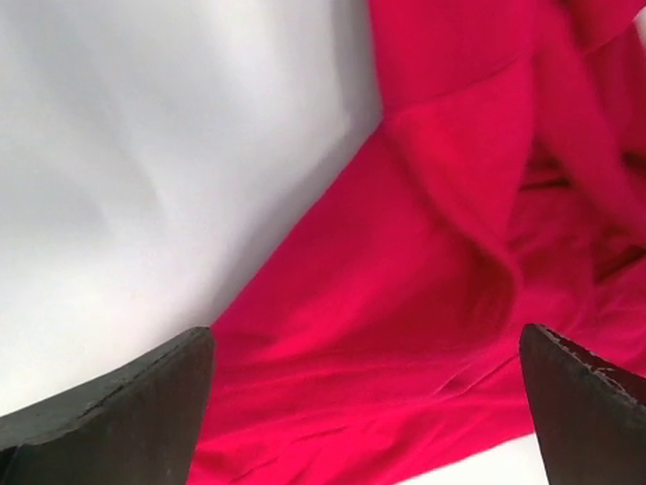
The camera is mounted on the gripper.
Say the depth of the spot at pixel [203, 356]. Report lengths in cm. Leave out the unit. 14.4
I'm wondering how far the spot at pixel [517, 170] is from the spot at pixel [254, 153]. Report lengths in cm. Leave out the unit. 9.0
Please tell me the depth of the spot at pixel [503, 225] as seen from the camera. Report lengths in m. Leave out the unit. 0.199
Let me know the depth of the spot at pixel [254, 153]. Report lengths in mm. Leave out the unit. 181
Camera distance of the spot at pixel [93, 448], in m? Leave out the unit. 0.087
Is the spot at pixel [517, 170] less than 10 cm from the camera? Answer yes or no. No
